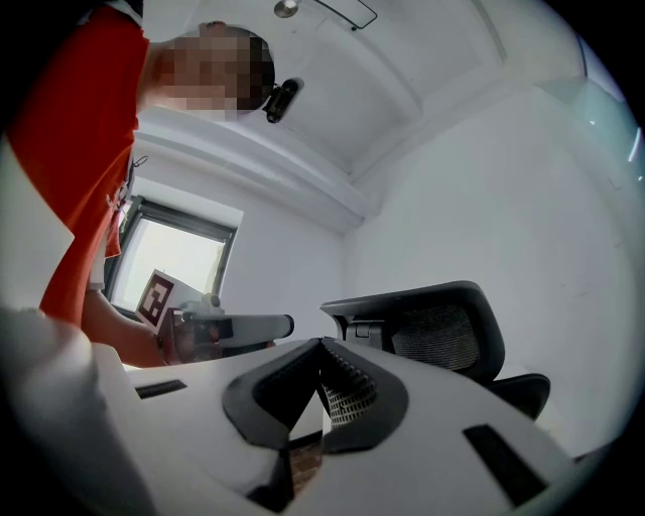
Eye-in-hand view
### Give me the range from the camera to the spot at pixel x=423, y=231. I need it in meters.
Maybe 1.044 m.

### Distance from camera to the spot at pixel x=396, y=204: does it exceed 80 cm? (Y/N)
Y

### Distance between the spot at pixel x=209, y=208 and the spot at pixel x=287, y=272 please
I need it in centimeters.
Close to 81.2 cm.

